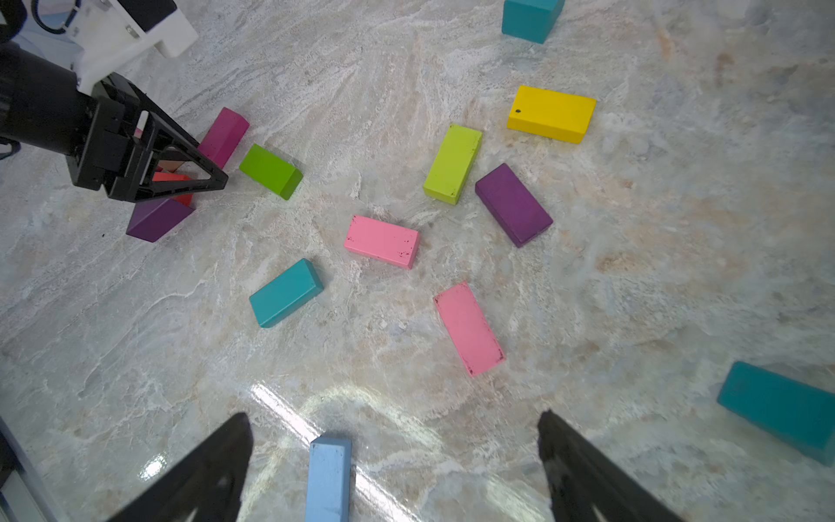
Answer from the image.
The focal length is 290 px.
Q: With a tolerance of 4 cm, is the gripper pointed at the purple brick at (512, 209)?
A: No.
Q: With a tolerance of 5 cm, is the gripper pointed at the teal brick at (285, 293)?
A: No.
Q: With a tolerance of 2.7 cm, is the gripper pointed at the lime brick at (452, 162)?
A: No.
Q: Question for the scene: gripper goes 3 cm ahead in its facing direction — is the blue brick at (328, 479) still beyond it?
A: Yes.
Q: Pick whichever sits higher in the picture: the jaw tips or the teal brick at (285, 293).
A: The teal brick at (285, 293).
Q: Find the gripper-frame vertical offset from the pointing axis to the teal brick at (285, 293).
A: 4.9 cm down.
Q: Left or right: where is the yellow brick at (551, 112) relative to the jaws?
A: right
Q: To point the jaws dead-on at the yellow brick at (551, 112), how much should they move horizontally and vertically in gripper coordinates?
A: 12.3 cm to the right, 8.3 cm up.
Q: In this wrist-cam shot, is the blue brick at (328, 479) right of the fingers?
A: No.
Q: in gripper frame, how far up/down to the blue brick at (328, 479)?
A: 14.0 cm down.
